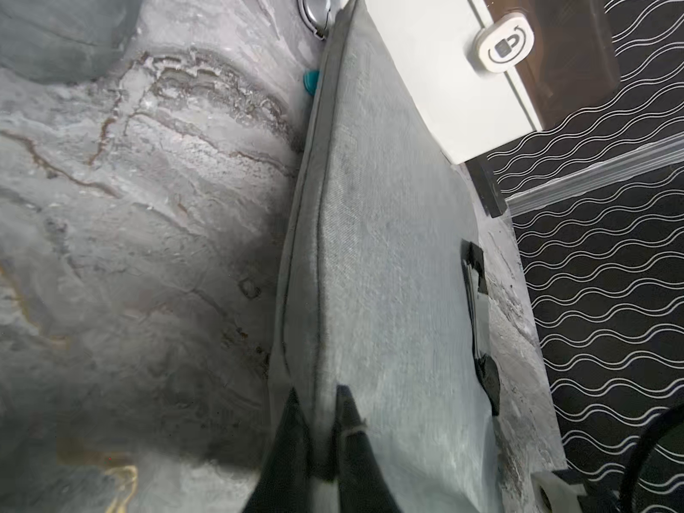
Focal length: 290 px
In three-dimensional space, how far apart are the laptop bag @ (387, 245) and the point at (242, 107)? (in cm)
approx. 13.9 centimetres
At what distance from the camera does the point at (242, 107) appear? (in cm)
approx. 20.1 centimetres
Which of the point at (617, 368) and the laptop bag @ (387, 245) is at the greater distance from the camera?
the point at (617, 368)
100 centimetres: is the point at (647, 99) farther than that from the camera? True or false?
false
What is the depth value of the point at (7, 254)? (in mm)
approx. 101 millimetres
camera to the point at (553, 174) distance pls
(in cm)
approx. 74.8 centimetres
